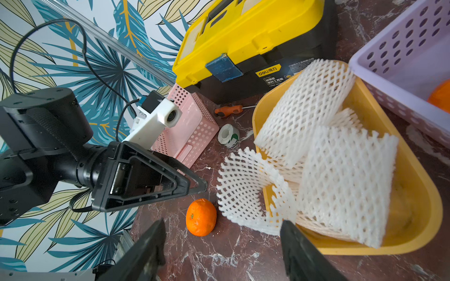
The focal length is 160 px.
### alignment move for the purple basket located at (402, 62) in millimeters? Digits only. Positive means left and up.
(-253, +77)

### In a straight line, how far is the orange-handled screwdriver located at (224, 111) from the fingertips in millimeters? Digits only.
386

### Should the end effector go left or right so it's aligned with the tape roll located at (228, 133)?
right

### Would a move to the left bring the gripper in line with the orange located at (202, 213)?
Yep

### how far forward must the claw go to be level with the tape roll located at (228, 133)
Give it in millimeters. Digits only.
325

### Along the gripper's pointing direction, would the purple basket located at (402, 62) lie beyond a 300 mm advance?
Nope

